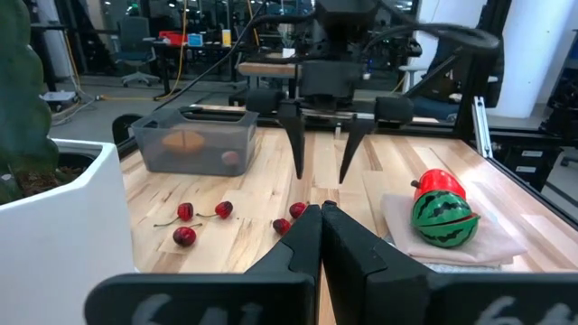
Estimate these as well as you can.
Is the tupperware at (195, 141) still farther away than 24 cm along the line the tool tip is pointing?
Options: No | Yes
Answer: Yes
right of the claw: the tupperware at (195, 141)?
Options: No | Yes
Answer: No
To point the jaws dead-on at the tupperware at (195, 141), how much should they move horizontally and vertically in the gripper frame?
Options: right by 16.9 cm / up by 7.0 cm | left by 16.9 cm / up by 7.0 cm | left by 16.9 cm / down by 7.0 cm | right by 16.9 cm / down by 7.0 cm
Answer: left by 16.9 cm / down by 7.0 cm
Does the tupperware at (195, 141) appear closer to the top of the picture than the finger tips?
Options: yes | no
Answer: yes
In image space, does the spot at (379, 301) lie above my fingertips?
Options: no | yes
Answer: no
